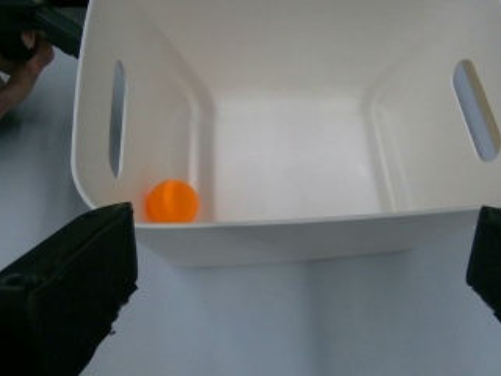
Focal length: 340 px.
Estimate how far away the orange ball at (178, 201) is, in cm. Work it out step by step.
Physical span: about 3.7 cm
Edge pixels: (147, 201), (198, 201)
Apparent span = 198 - 147 = 51 px
Depth = focal length * physical span / apparent span = 340 * 3.7 / 51 = 24.7 cm
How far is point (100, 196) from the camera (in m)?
0.176
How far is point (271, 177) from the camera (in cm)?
32.3
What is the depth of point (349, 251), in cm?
26.9
